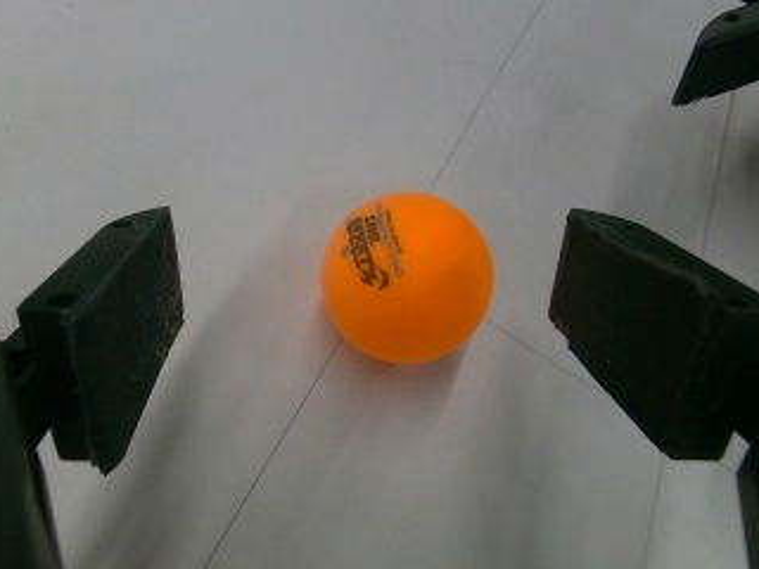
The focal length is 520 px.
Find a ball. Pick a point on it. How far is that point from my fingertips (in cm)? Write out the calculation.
Where the fingertips would meet: at (356, 262), depth ≈ 10.8 cm
Ball: at (406, 266), depth ≈ 10.5 cm
Forward = object depth − fingertip depth = 10.5 − 10.8 = -0.3 cm
Right of the fingertips ≈ 1.0 cm
Down from the fingertips ≈ 0.1 cm
Straight-line distance = √(forward² + right² + down²) = √((-0.3)² + 1.0² + 0.1²) = 1.0 cm
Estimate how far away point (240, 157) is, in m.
0.154
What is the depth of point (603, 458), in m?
0.137
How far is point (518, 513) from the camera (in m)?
0.125
